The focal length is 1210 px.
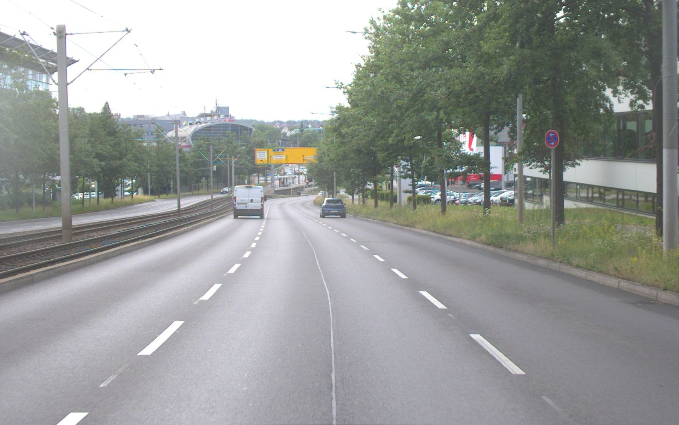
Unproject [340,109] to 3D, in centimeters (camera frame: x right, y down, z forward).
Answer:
(21, -637, 7925)

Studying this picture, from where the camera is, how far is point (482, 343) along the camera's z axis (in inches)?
489

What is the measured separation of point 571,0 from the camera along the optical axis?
2209 cm

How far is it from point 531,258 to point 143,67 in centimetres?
1885

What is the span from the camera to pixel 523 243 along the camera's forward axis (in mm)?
31205

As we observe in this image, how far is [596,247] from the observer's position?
87.1 ft

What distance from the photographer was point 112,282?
20.0 meters

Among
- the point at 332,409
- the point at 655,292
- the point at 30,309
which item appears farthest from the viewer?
the point at 655,292

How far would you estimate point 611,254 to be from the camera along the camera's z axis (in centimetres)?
2349

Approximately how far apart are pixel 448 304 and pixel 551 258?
33.0ft

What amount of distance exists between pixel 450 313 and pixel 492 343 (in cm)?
308

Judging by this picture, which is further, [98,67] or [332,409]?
[98,67]

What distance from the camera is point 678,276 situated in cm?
1809

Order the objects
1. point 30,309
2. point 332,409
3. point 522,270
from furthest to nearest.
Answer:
1. point 522,270
2. point 30,309
3. point 332,409

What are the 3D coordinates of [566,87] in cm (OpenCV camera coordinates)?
(610, -318, 3225)

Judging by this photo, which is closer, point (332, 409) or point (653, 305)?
point (332, 409)

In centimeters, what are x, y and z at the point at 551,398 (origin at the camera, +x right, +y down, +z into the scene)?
(160, 141, 905)

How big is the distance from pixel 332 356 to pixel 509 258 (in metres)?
18.0

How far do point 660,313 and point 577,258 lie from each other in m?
8.52

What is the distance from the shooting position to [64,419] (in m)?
8.18

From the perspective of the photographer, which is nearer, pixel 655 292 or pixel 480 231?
pixel 655 292

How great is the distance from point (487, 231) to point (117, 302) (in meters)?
22.3

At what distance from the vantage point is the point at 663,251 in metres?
22.8
